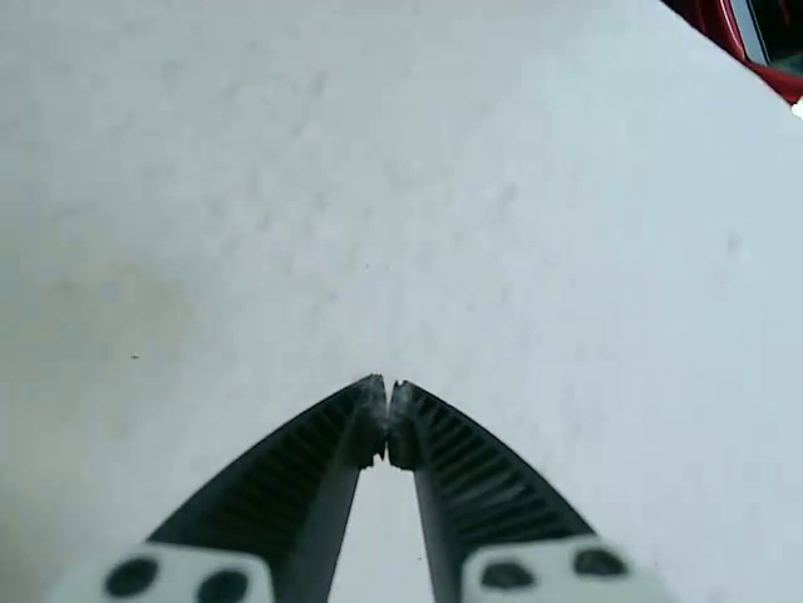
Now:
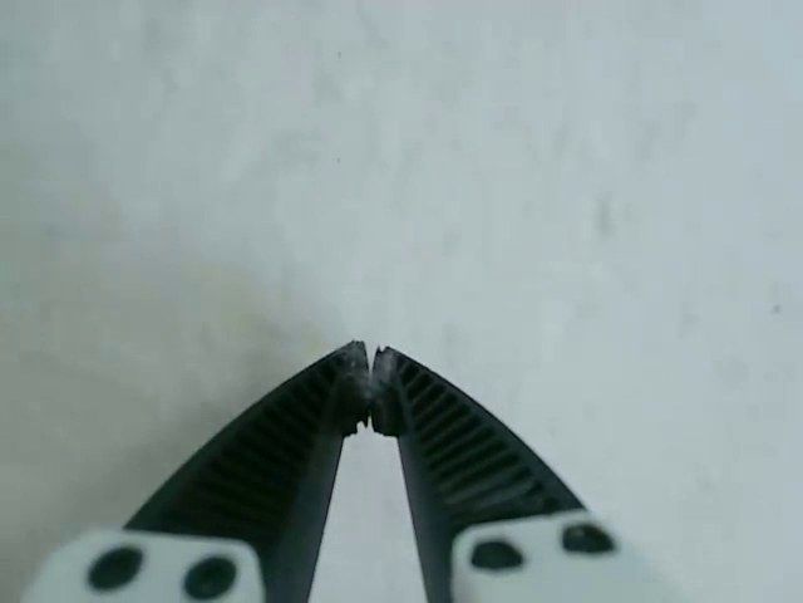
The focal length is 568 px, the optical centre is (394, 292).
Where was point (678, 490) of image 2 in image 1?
out of view
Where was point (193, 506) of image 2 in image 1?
on the gripper
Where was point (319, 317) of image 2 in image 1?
hidden
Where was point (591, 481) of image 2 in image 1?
out of view
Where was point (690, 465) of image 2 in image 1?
out of view
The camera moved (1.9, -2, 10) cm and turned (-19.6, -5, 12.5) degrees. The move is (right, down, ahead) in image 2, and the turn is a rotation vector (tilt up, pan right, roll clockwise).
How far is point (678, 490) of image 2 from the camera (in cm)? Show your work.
Same point in image 1: out of view, so can't triangulate
Depth ≈ 23.5 cm
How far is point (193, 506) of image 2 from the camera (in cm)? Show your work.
Same point in image 1: it moves with the camera, so can't triangulate
Depth ≈ 9.1 cm
